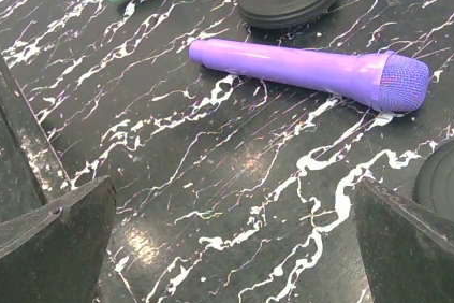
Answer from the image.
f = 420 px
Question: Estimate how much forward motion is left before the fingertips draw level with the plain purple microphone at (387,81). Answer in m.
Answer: ~0.158 m

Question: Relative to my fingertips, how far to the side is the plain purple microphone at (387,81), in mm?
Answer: right: 118 mm

